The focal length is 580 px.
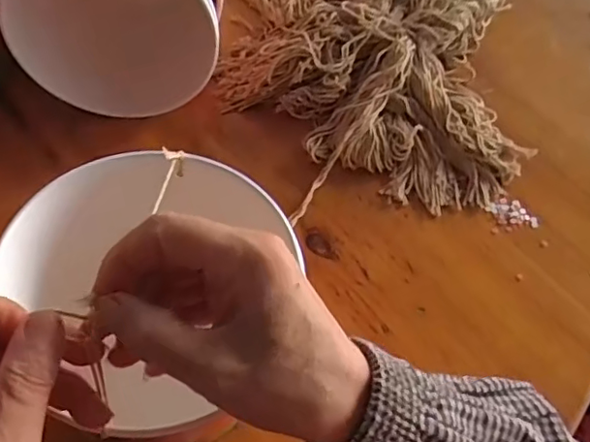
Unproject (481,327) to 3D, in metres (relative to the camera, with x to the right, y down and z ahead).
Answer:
(0.142, 0.083, 0.454)

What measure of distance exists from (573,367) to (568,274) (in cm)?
7.6

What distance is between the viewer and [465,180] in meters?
0.511

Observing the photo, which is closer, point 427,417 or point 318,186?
point 427,417

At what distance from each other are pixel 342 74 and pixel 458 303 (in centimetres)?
22.0

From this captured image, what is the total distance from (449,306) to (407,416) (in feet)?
0.807

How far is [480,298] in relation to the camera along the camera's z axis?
0.465m

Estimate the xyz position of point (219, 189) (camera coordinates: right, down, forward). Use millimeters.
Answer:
(-44, -17, 337)

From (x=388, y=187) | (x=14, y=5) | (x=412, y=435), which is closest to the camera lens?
(x=412, y=435)

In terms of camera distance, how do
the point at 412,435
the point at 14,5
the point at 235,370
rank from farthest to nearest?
the point at 14,5
the point at 412,435
the point at 235,370

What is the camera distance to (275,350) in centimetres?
20.8

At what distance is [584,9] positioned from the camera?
641mm

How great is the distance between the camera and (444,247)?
482mm

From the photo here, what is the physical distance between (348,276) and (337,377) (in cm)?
24.5

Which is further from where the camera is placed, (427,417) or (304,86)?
(304,86)

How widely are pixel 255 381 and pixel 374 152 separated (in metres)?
0.333

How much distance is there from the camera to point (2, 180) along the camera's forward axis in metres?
0.480

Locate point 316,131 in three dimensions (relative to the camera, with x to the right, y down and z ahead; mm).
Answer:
(17, -76, 521)

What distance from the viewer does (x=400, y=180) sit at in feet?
1.663

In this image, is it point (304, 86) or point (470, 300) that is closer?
point (470, 300)

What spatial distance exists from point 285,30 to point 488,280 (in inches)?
11.15

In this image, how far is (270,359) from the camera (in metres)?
0.207

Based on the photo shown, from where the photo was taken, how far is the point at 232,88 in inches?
21.06
